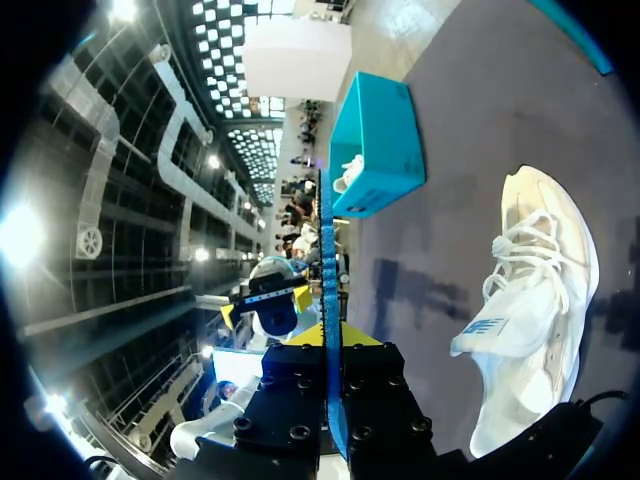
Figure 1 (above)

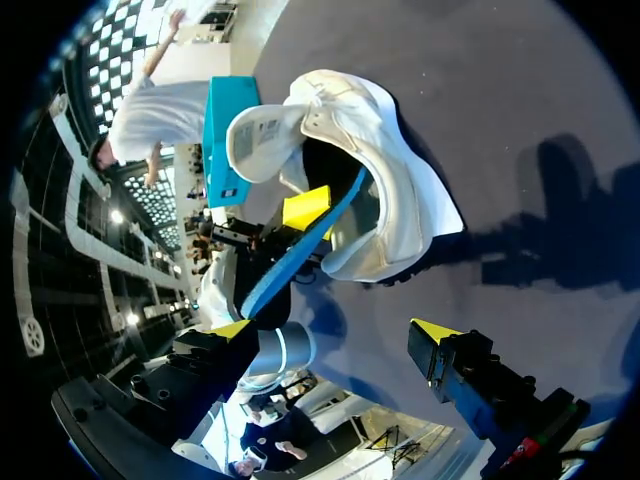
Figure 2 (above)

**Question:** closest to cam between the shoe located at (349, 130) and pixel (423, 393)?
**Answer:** shoe located at (349, 130)

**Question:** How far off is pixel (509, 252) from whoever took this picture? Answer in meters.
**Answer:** 0.13

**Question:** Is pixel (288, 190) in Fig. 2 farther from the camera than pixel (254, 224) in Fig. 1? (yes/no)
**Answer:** no

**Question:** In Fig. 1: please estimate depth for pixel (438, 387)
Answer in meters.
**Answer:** 0.29

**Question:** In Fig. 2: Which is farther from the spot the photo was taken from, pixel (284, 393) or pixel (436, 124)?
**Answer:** pixel (284, 393)

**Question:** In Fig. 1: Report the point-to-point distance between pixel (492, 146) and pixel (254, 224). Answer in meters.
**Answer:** 8.22

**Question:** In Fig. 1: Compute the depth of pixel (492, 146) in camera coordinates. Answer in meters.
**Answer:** 0.21

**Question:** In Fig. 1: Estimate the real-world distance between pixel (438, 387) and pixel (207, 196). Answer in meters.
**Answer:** 7.94

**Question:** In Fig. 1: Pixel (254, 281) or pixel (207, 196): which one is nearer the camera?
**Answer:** pixel (254, 281)

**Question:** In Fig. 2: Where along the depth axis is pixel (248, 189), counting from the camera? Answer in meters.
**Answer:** 0.65

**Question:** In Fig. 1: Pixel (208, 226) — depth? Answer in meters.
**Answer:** 6.76

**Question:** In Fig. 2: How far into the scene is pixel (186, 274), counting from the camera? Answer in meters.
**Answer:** 5.53

